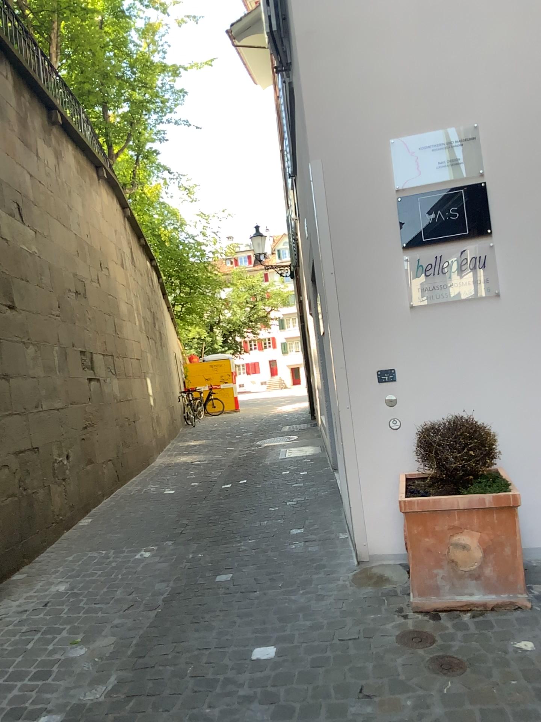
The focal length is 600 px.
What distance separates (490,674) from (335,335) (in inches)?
79.1

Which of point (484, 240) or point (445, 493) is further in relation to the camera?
point (484, 240)

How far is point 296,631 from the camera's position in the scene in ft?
9.37

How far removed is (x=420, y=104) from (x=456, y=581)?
8.78 feet

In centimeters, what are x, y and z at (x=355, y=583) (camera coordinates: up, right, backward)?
(-125, 46, -332)

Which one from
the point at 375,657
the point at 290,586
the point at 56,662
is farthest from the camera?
the point at 290,586

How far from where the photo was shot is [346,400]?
3680 mm

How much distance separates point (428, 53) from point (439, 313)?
5.06ft

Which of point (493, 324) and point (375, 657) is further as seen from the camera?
point (493, 324)

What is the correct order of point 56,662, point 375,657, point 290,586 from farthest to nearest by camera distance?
point 290,586 → point 56,662 → point 375,657

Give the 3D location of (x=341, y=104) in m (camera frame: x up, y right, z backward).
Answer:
(1.56, 0.43, -3.66)

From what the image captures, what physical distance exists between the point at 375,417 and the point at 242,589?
4.17ft

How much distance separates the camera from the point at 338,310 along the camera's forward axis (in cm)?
365

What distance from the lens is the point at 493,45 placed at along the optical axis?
346 centimetres

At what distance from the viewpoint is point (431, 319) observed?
11.6ft

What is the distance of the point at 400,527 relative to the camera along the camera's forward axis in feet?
11.5

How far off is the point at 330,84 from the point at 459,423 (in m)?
2.20

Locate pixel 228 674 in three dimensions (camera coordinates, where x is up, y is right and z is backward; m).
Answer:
(-1.36, -0.19, -2.57)

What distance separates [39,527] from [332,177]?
350cm

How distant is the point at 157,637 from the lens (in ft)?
9.86

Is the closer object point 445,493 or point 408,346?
point 445,493

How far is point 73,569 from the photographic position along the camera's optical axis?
13.9 feet

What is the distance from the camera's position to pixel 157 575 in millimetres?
3906
